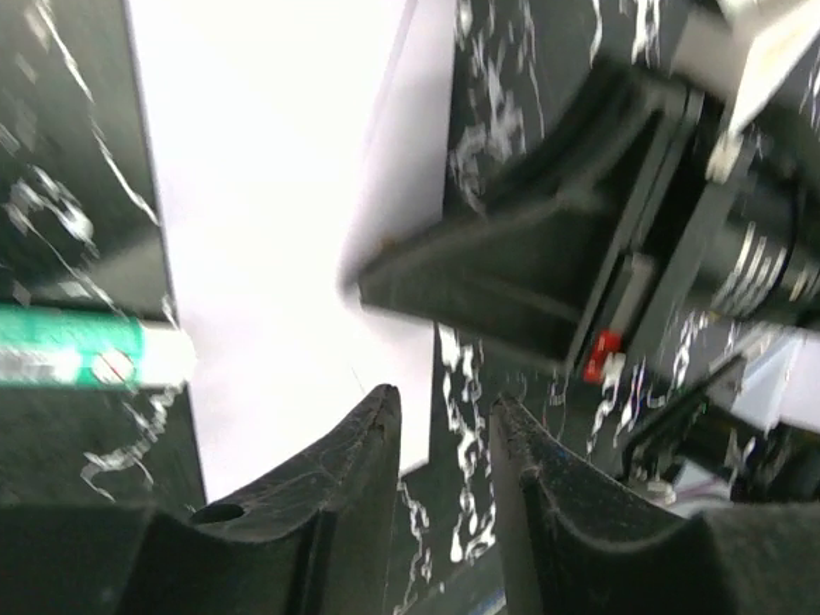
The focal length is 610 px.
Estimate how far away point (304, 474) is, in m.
0.089
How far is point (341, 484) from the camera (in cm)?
8.6
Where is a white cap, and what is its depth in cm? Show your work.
Position in the image: (170, 355)
Opposite edges: (166, 385), (170, 326)
Size in pixels = sqrt((170 - 166)^2 + (385 - 326)^2) = 59 px
True size: about 1.8 cm
Distance = focal length * true size / size in pixels = 610 * 1.8 / 59 = 18.6 cm
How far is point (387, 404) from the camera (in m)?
0.130
